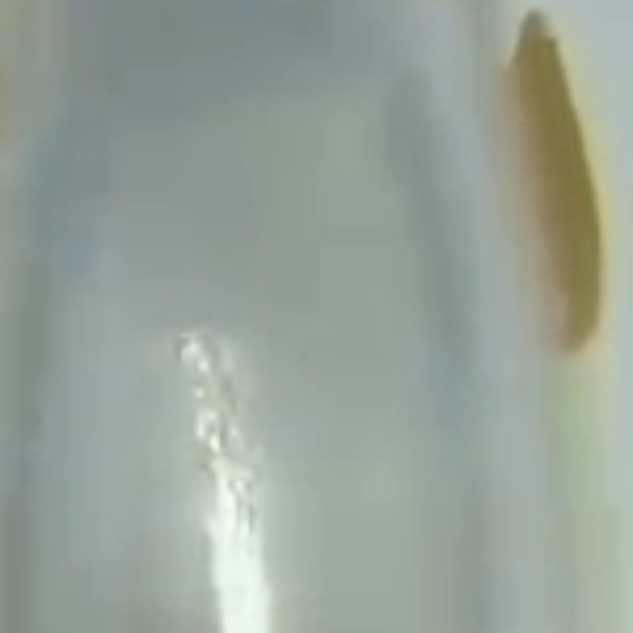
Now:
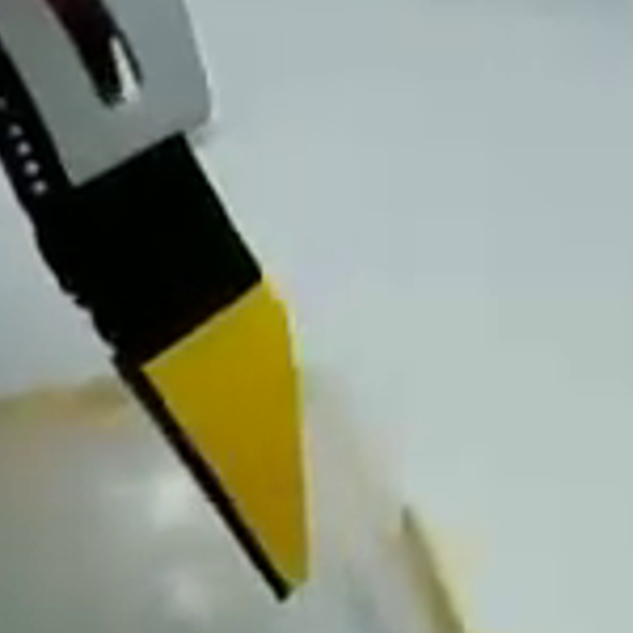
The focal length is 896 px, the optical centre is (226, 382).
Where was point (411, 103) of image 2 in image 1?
out of view
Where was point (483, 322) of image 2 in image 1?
out of view
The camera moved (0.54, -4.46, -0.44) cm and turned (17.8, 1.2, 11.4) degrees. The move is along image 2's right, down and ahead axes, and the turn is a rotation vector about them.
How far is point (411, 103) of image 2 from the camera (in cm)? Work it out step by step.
Same point in image 1: out of view, so can't triangulate
Depth ≈ 39.7 cm
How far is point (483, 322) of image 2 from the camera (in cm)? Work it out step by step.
Same point in image 1: out of view, so can't triangulate
Depth ≈ 30.3 cm
